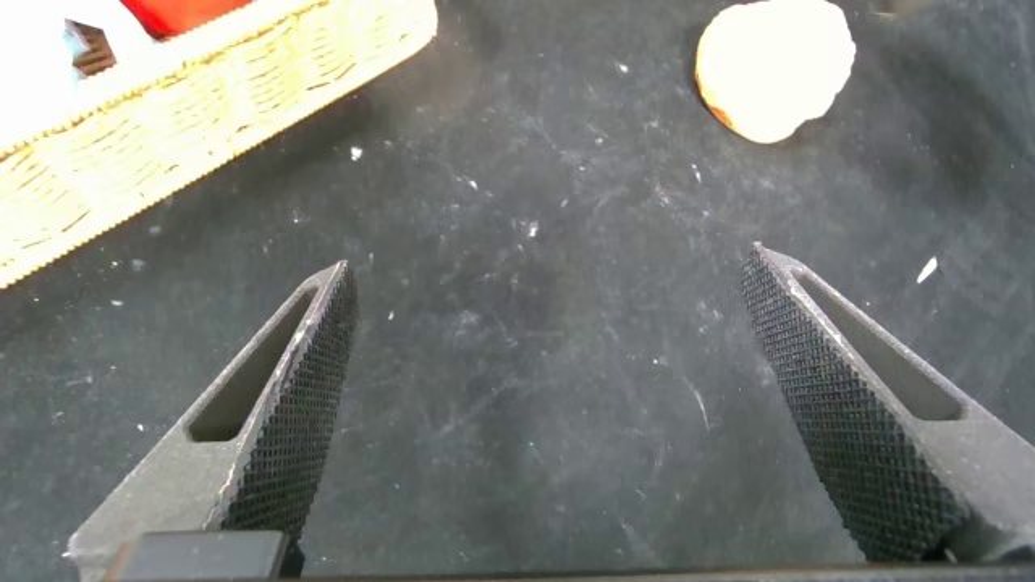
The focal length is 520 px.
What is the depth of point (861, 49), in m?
0.35
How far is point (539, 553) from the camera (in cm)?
20.6
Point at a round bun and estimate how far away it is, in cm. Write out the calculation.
Position in the image: (778, 47)
Endpoints: (696, 71), (849, 71)
Apparent size = 849 - 696 = 153 px
Real size ≈ 7.8 cm
Distance = focal length × real size / apparent size = 520 × 7.8 / 153 = 26.5 cm
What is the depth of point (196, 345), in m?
0.21
